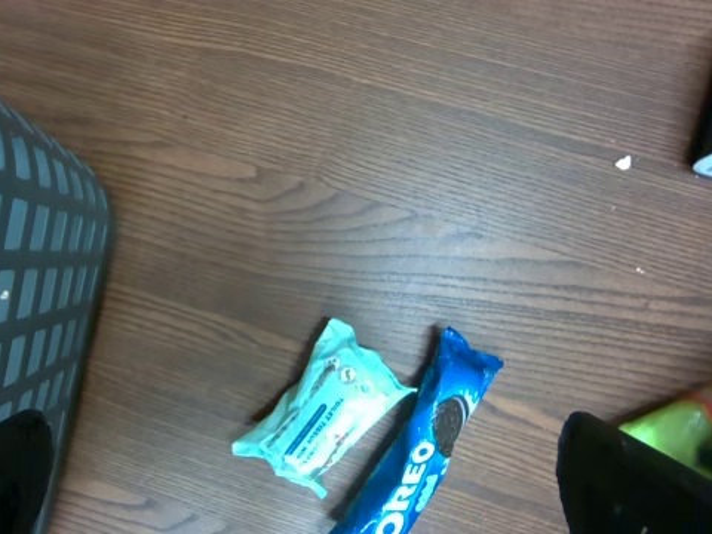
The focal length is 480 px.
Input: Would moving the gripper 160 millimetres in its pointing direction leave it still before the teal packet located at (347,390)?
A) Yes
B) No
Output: A
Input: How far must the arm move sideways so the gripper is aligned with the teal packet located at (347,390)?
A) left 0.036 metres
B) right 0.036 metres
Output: B
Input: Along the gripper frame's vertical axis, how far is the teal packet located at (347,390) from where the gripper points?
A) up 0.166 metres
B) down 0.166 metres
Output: B
